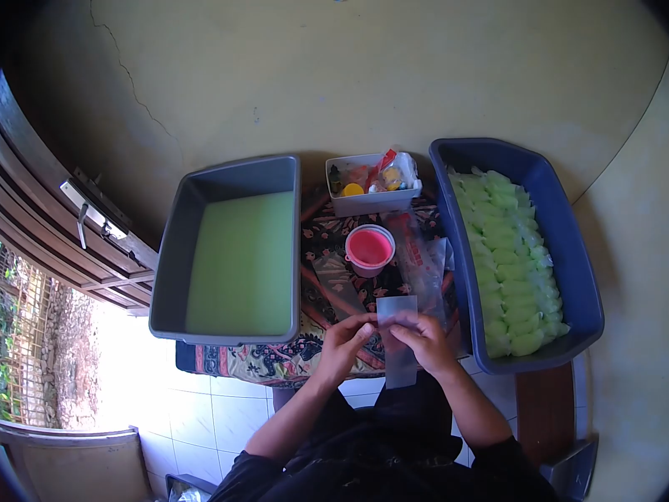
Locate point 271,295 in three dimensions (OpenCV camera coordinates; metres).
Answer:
(-0.126, 0.087, 0.496)

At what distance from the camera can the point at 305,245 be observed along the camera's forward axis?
0.555 m

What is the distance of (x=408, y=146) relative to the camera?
21.24 inches

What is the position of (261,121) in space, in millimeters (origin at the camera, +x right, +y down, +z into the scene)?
(-146, -259, 450)

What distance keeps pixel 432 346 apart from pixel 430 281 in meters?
0.193

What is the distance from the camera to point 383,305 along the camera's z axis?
365mm

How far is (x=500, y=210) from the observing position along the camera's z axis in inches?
19.72

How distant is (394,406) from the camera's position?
20.64 inches

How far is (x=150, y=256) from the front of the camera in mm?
626

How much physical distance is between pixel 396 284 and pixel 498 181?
37.5 cm

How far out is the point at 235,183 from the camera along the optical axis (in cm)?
57.0

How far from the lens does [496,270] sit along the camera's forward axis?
17.03 inches

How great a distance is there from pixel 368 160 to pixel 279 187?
0.217 m

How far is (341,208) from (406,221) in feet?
0.495

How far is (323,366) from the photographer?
1.147 ft

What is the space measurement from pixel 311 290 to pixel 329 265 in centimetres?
6.6

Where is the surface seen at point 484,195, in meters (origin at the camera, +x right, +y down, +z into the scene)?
(0.351, -0.134, 0.521)

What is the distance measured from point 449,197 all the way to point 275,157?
36.3cm
